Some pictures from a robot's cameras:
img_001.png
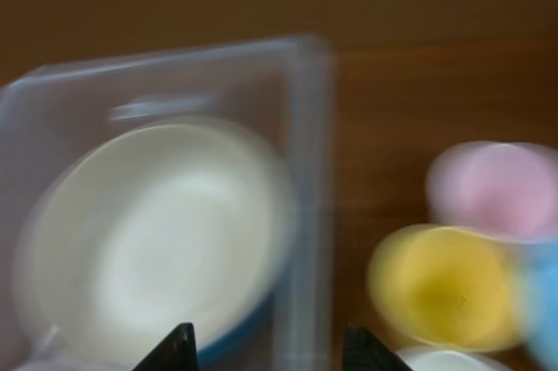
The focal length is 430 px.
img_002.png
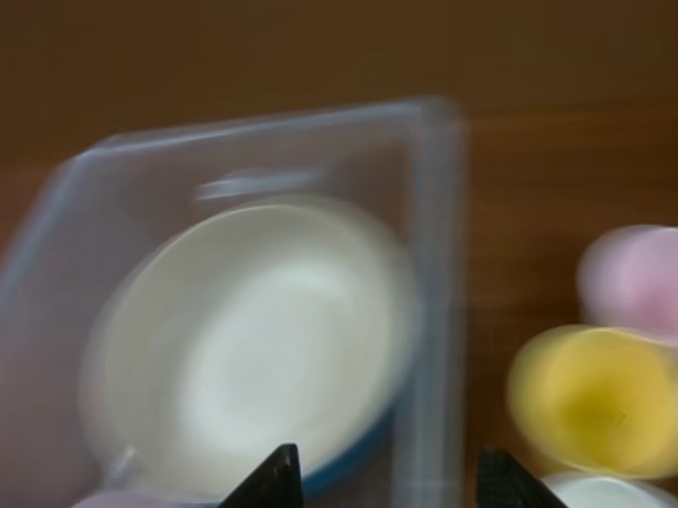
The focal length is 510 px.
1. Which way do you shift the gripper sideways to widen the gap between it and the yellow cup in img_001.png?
left
